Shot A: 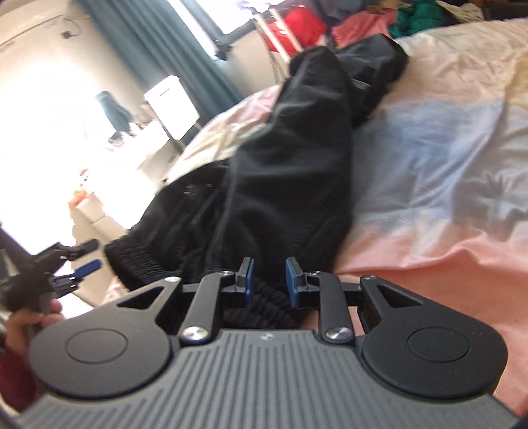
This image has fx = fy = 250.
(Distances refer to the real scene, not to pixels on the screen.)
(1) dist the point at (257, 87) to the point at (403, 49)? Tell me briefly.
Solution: About 63.7 in.
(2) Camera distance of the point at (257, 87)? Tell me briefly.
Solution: 73.8 in.
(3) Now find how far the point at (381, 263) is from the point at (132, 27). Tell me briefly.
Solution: They're about 95.4 in apart.
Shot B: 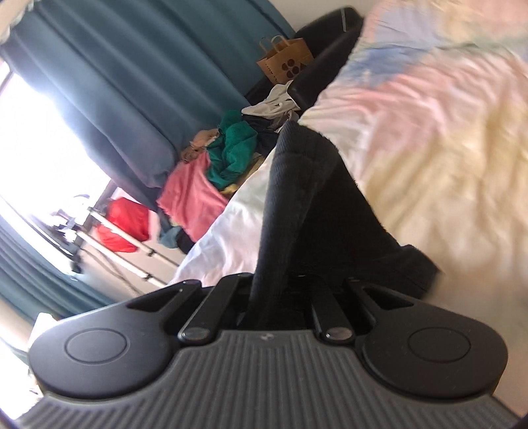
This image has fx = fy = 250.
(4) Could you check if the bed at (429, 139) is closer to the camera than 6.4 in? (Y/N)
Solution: N
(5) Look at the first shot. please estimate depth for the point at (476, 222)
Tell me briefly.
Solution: Somewhere near 7.0 in.
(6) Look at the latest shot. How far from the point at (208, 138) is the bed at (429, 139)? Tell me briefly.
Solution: ~49.1 in
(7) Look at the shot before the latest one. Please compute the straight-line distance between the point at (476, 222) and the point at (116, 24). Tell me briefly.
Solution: It's about 103.1 in.
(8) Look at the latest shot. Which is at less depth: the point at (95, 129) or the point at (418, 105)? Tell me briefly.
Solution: The point at (418, 105).
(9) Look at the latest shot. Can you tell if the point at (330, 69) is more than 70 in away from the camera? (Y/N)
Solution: N
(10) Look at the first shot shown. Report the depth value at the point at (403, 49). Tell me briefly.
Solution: Its depth is about 17.3 in.
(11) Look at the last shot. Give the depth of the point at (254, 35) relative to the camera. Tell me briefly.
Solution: Approximately 55.9 in.
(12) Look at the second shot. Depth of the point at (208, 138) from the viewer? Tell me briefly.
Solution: I'd estimate 53.8 in.
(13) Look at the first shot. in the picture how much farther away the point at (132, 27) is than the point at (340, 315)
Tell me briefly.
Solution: Something like 54.9 in.
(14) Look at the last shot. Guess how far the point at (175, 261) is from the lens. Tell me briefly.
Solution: The point at (175, 261) sits about 55.4 in away.
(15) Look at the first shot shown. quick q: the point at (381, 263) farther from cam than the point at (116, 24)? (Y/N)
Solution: N
